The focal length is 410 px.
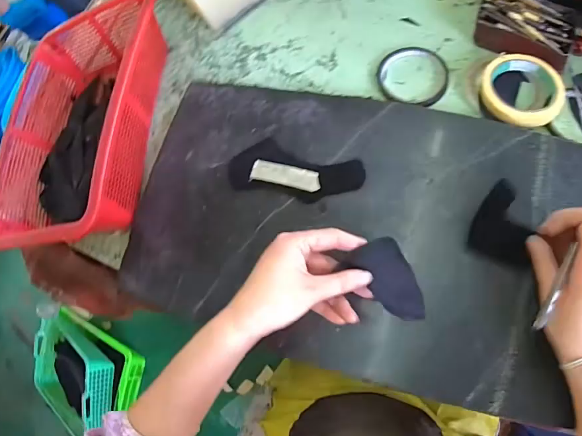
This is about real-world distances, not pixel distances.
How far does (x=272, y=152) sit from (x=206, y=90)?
161mm

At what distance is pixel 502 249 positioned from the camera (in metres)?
0.352

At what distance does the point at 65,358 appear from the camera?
120.9 cm

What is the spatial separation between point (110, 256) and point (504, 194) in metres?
0.508

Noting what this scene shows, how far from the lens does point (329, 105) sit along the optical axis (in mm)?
460

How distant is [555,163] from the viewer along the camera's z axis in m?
0.360

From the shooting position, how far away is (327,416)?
0.452m

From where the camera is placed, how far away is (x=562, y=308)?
0.270 m

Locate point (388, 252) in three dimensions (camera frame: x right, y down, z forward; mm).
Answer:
(87, 31, 357)

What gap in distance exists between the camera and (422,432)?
427 mm

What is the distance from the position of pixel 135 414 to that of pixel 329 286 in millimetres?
203

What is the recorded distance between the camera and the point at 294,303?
31.7cm

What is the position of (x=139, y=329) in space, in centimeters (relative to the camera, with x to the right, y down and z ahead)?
(-55.1, 38.0, 133.9)

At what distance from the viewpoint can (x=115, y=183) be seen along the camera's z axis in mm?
471

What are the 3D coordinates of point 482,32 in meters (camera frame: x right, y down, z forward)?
(0.228, -0.239, 0.431)

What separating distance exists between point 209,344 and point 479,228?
26.9 centimetres
